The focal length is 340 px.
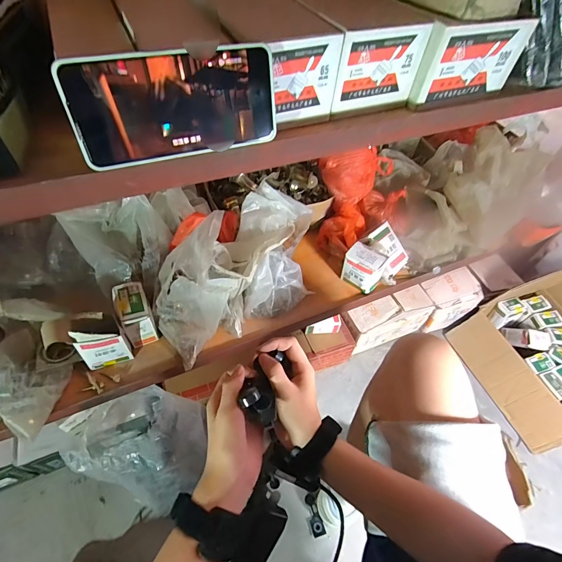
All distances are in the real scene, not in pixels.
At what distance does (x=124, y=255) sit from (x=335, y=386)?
2.077 feet

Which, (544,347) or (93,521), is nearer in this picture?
(93,521)

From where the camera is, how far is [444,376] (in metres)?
0.429

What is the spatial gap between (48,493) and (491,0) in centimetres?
111.2

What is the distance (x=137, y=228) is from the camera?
0.640 metres

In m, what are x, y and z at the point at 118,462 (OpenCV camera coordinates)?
(-0.299, 0.334, 0.621)

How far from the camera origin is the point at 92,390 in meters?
0.561

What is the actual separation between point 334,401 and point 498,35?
811 millimetres

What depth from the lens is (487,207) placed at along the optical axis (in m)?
0.640

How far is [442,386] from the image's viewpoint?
424mm

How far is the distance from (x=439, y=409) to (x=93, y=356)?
52.5cm

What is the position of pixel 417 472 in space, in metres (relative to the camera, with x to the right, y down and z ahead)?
(0.161, 0.225, 0.396)

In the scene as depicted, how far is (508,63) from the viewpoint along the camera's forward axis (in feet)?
1.324

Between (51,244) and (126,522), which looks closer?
(51,244)

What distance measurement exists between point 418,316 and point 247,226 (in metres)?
0.588

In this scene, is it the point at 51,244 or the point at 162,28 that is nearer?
the point at 162,28

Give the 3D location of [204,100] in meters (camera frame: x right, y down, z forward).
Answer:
(-0.064, -0.151, 0.282)

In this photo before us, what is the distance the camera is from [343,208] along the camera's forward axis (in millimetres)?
769

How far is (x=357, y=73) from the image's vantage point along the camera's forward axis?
34.9 centimetres

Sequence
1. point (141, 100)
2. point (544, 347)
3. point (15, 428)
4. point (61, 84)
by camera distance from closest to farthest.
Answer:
point (61, 84) → point (141, 100) → point (15, 428) → point (544, 347)

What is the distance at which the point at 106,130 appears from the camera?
10.51 inches

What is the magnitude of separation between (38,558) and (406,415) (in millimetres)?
797

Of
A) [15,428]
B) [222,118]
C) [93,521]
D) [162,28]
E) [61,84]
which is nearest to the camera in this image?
[61,84]
